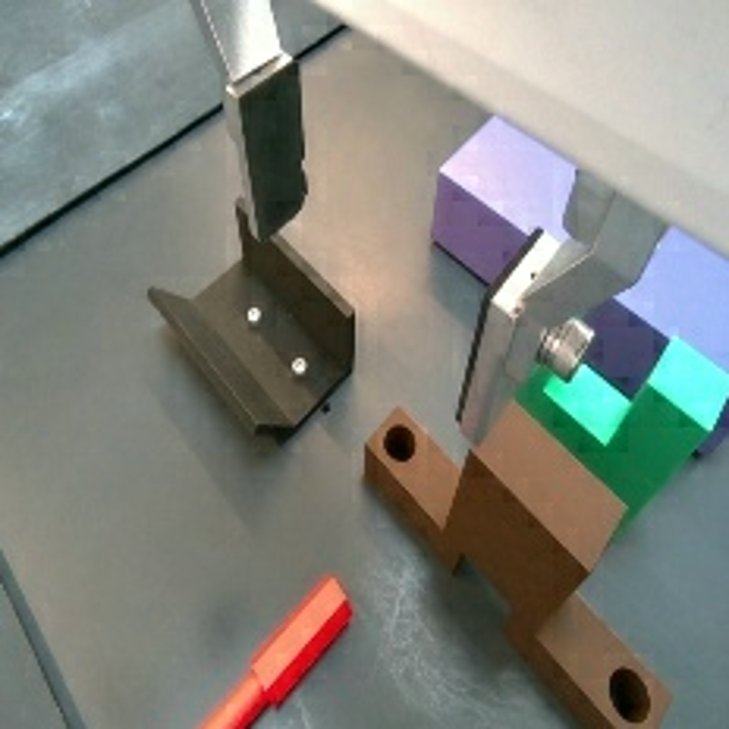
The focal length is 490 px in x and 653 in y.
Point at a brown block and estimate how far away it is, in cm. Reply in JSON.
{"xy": [532, 529], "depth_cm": 20.7}
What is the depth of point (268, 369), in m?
0.35
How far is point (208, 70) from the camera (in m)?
0.48
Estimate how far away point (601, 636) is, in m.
0.25
